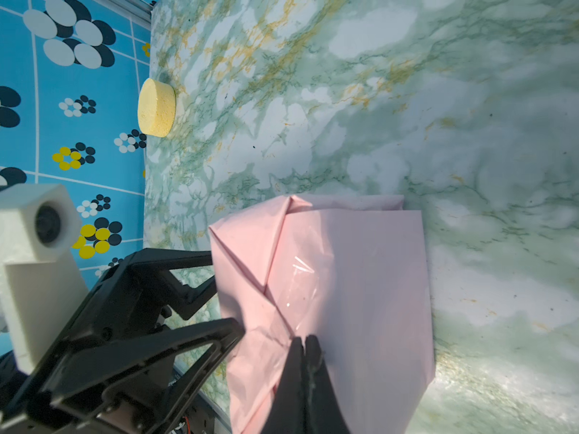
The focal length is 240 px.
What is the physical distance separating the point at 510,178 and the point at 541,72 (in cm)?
6.5

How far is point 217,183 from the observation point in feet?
1.272

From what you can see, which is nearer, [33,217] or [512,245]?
[33,217]

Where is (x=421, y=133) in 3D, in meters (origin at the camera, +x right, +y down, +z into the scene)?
(0.109, -0.064, 0.192)

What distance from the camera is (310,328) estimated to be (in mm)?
109

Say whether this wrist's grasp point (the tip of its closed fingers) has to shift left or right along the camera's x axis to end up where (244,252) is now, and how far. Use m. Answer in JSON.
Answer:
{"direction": "left", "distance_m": 0.029}

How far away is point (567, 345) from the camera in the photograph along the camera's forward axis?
0.458 feet

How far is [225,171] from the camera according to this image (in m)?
0.373

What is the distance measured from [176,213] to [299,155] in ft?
1.037

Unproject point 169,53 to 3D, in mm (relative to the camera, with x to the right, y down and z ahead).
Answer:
(-247, -318, 506)

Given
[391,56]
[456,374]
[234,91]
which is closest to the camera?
[456,374]

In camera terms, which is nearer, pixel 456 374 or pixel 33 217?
pixel 33 217

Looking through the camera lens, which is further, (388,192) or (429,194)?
(388,192)

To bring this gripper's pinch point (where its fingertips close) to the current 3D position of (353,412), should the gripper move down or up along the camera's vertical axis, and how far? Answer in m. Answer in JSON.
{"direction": "down", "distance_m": 0.036}

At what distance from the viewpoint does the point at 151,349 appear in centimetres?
12.8

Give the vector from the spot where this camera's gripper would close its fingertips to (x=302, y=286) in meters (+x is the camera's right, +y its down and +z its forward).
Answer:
(0.002, -0.017, 0.019)

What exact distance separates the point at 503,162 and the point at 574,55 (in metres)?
0.067

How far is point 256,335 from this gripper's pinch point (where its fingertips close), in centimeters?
4.6

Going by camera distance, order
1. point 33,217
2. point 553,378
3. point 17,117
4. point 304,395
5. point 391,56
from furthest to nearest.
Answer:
point 17,117 > point 391,56 > point 553,378 > point 33,217 > point 304,395

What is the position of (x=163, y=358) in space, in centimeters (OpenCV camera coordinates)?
(-6.4, 6.8, 12.9)

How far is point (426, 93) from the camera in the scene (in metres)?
0.189

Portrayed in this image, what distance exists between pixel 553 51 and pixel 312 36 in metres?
0.208

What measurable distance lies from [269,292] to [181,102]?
0.463 m

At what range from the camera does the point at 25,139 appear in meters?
0.508

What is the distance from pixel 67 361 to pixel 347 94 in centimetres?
27.4

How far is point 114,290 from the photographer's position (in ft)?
0.547

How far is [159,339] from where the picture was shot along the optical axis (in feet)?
0.433
